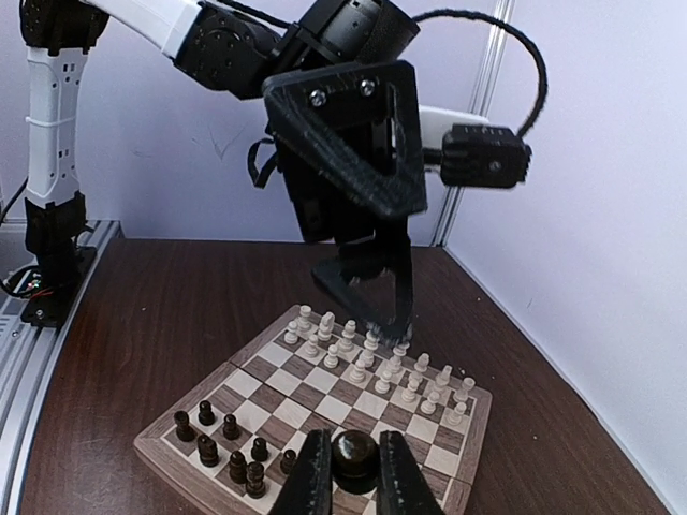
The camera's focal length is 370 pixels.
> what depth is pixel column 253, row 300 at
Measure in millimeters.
About 521 mm.
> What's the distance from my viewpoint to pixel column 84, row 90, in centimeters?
About 49.7 cm.
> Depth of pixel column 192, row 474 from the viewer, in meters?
About 0.252 m.
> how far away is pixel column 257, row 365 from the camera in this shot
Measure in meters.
About 0.381 m.
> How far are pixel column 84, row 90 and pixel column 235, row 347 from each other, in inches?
About 21.3 in.
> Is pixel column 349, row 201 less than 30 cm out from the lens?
Yes.
